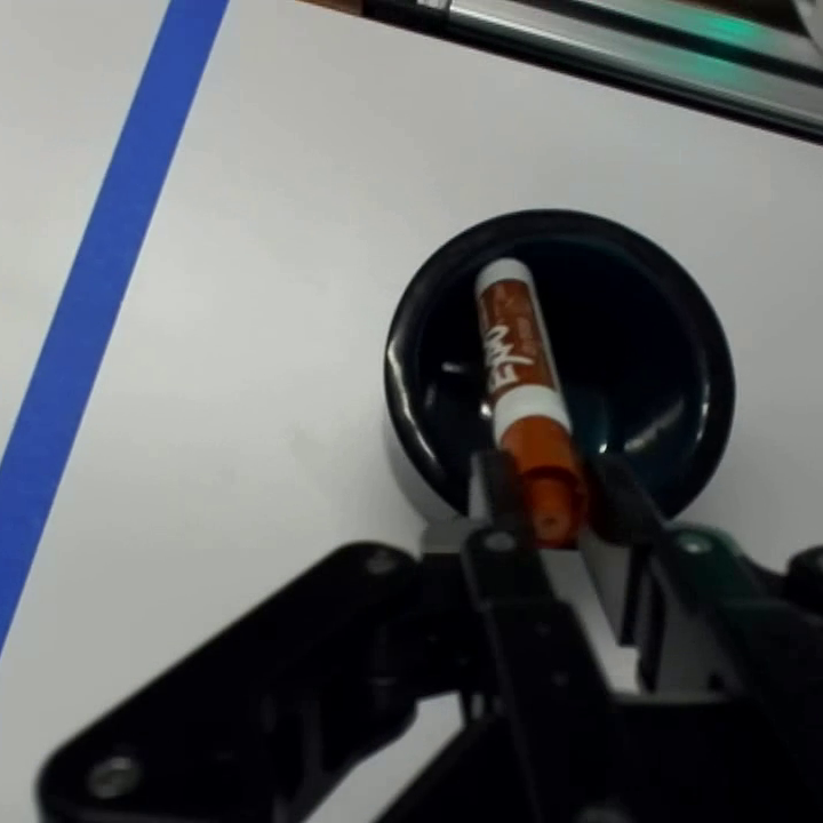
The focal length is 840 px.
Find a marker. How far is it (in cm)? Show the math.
Pixel: (530, 415)
Opposite edges: (492, 413), (561, 395)
Apparent size = √((561 − 492)² + (413 − 395)²) = 71 px
True size ≈ 1.6 cm
Distance = focal length × true size ÷ apparent size = 840 × 1.6 ÷ 71 = 18.9 cm
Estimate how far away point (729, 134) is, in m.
0.364
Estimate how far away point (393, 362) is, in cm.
24.4
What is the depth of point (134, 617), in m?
0.310
